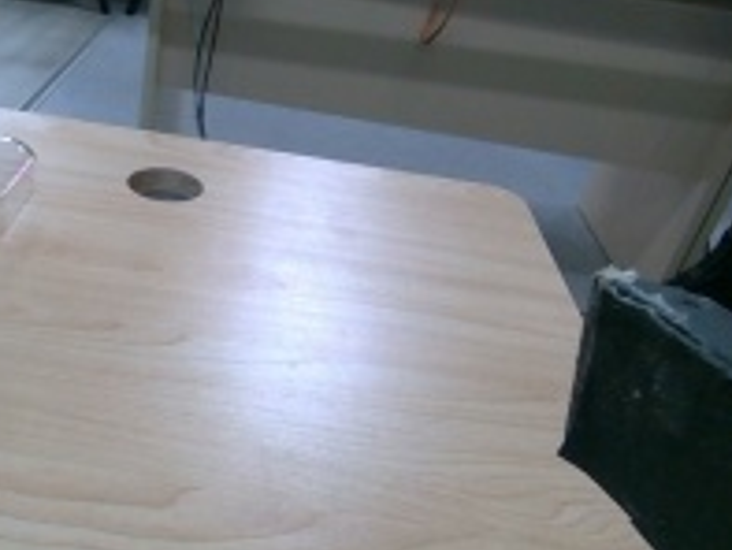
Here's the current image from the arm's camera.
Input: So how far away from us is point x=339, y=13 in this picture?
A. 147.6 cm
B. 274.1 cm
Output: A
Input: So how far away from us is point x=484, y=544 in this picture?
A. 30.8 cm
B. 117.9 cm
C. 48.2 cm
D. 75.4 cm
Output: A
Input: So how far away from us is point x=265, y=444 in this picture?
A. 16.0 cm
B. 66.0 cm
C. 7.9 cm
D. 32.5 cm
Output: D
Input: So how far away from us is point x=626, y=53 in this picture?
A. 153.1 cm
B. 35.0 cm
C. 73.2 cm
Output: A
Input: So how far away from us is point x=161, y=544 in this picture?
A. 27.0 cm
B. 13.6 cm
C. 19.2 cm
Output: A
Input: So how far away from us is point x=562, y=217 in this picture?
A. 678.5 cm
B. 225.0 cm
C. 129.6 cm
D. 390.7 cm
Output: B
